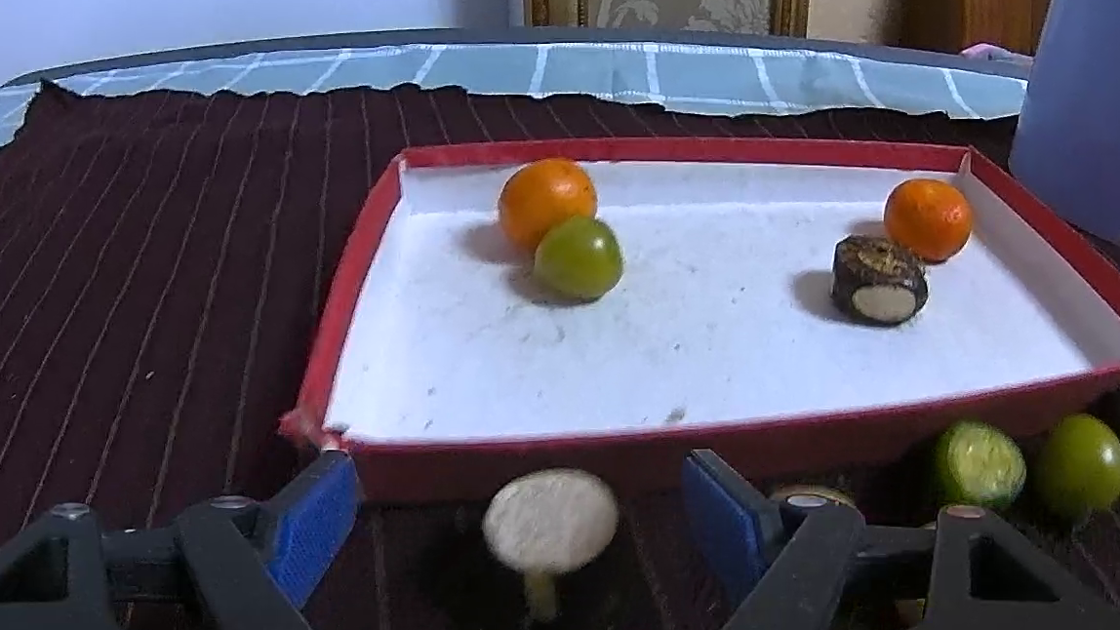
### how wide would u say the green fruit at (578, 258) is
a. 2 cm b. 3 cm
b.

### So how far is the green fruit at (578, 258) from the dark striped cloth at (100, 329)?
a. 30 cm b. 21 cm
b.

